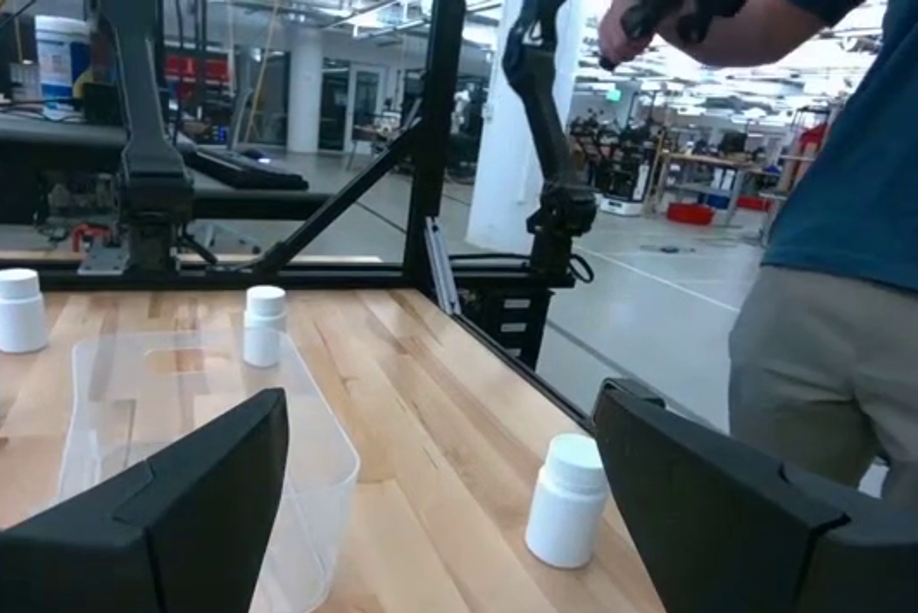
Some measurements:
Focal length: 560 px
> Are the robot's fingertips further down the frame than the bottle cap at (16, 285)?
yes
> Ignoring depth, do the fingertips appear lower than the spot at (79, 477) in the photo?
no
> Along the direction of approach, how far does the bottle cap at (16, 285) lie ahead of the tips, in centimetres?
31 centimetres
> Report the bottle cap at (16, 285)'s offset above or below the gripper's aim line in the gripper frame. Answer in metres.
down: 0.07 metres
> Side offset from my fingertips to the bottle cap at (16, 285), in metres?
left: 0.30 metres
